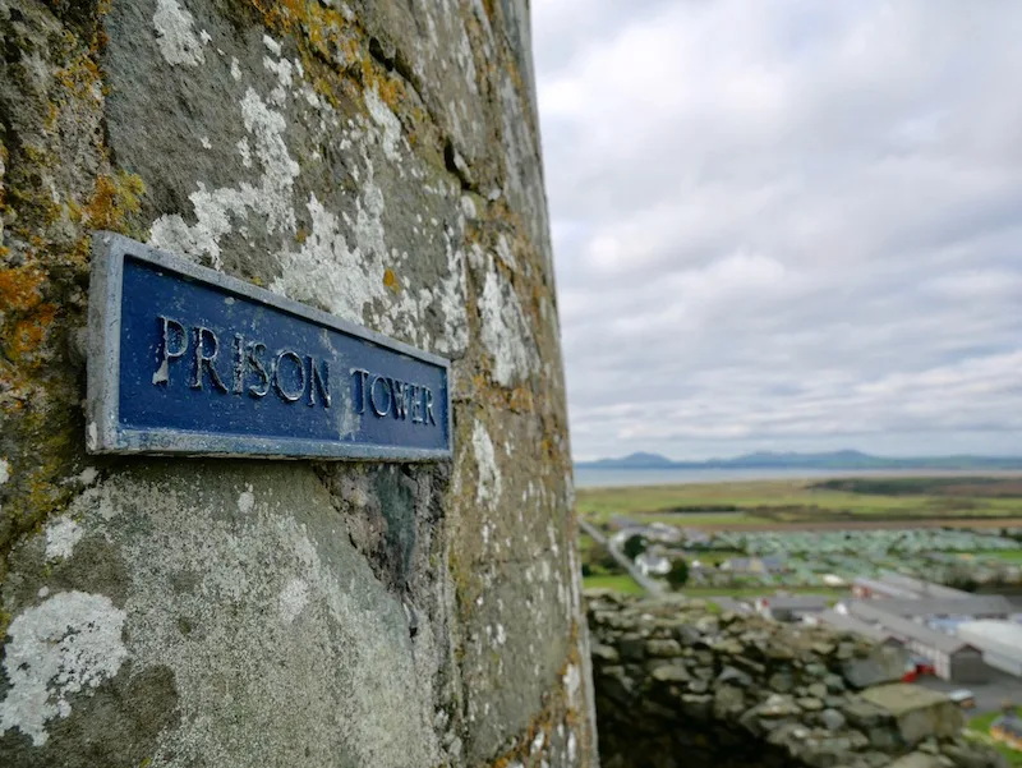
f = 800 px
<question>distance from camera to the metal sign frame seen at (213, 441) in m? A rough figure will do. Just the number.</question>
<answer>0.60</answer>
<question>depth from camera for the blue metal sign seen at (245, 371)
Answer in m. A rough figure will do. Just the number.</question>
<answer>0.62</answer>
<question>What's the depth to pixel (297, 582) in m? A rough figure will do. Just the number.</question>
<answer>0.63</answer>
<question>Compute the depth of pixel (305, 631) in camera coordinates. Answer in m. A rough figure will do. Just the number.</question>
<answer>0.64</answer>
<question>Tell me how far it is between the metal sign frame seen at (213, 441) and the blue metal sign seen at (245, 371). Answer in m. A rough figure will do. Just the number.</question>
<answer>0.06</answer>
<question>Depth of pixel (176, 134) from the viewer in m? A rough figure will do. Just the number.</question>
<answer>0.61</answer>
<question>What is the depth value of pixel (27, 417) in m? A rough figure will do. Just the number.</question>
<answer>0.57</answer>
